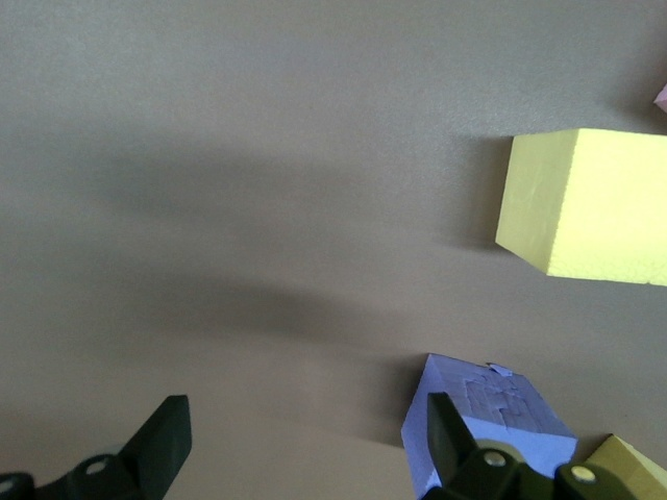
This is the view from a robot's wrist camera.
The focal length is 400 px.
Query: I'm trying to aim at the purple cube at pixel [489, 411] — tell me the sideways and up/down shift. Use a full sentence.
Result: Lining up the fingers on the purple cube at pixel [489, 411] means moving them 8.8 centimetres to the right and 2.5 centimetres down.
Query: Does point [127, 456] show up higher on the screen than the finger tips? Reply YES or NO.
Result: NO.
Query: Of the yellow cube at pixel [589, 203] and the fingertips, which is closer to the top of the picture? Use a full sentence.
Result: The yellow cube at pixel [589, 203] is nearer the top of the picture than the fingertips.
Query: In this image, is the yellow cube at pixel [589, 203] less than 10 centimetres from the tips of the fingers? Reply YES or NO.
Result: NO.
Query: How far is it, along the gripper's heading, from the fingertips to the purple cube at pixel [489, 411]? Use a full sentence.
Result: Measured along the approach axis, the fingertips are short of the purple cube at pixel [489, 411] by 3.3 centimetres.
